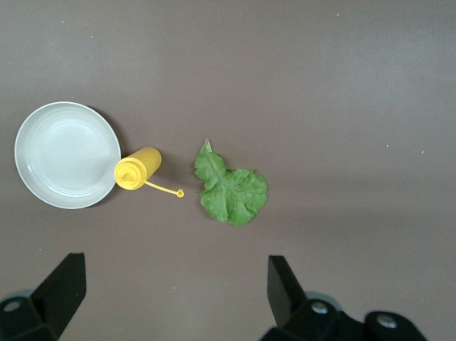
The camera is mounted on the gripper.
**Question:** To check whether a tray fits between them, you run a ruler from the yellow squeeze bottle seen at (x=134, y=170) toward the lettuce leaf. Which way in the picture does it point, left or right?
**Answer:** Right.

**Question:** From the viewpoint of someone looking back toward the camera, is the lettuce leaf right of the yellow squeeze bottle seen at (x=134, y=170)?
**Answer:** No.

